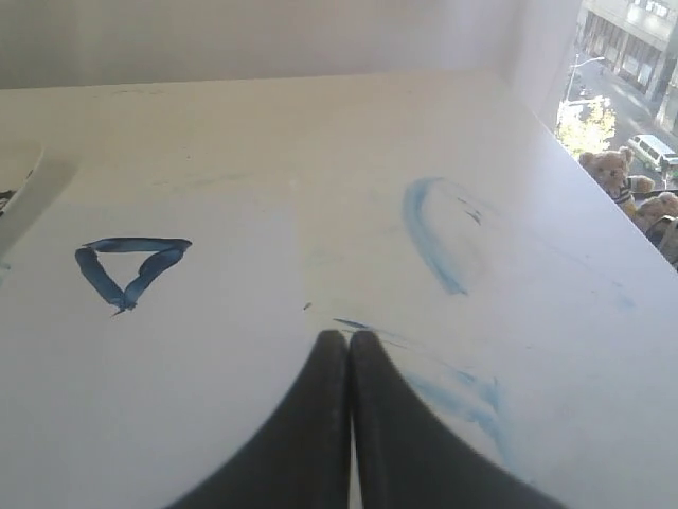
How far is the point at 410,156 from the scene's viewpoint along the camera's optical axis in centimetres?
51.3

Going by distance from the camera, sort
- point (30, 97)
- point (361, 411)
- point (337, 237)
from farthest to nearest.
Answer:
point (30, 97) → point (337, 237) → point (361, 411)

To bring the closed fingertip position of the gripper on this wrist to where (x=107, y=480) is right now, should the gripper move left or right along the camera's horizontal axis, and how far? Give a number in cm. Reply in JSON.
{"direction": "left", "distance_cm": 11.1}

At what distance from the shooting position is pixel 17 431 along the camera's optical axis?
0.27 meters

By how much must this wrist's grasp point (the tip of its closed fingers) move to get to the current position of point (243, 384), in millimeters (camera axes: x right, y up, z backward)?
(-55, -52, -175)

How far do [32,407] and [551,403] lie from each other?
280mm

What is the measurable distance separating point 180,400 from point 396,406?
233 millimetres

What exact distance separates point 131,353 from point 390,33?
21.97 inches

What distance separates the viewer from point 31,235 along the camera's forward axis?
405 millimetres

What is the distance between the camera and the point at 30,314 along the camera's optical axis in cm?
33.9

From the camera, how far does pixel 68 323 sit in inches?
13.07

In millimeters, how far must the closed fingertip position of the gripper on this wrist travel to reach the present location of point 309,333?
209

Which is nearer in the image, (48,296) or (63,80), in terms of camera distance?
(48,296)

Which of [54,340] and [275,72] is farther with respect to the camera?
[275,72]

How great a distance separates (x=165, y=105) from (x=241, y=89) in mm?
95

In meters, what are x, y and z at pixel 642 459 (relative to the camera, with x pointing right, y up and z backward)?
(0.151, -0.113, -0.261)

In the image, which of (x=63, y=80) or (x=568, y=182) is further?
(x=63, y=80)

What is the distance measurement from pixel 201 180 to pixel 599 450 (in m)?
0.36

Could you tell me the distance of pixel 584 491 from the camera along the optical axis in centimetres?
24.8

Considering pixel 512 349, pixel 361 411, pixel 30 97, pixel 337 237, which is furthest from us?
pixel 30 97

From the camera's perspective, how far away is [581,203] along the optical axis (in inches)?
17.59

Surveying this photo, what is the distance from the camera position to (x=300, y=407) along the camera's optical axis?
84 millimetres

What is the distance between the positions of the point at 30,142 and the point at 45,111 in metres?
0.08

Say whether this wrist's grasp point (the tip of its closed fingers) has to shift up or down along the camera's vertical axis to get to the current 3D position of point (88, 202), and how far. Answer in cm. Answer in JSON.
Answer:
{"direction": "up", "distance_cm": 5.9}

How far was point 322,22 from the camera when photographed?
0.69 metres

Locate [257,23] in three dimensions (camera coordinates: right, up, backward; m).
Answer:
(-0.104, 0.271, -0.684)

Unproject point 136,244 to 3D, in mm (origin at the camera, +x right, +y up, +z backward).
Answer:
(-153, -9, -398)
